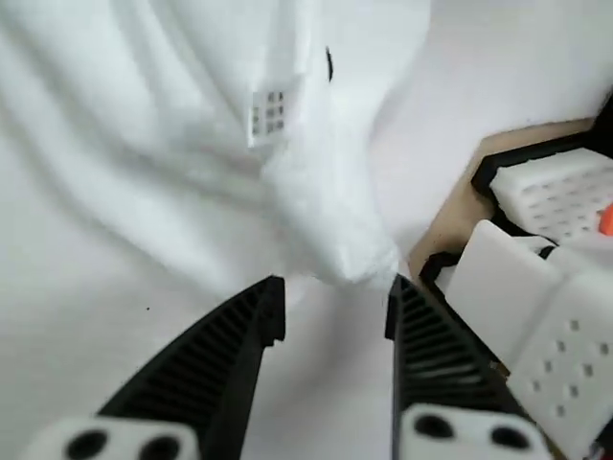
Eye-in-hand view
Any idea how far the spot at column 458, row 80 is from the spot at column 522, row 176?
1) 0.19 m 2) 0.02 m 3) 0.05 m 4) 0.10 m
3

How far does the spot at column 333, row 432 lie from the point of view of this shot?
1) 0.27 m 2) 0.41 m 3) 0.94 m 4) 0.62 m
1

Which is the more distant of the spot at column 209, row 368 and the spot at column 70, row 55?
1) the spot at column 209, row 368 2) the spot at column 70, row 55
2

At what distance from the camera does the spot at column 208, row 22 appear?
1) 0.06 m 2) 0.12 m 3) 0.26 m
2

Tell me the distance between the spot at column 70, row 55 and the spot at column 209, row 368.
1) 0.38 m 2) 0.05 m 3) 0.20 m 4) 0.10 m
4

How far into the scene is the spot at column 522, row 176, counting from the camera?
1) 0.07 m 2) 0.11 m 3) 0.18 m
3

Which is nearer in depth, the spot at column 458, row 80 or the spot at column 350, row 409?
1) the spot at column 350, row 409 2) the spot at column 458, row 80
2

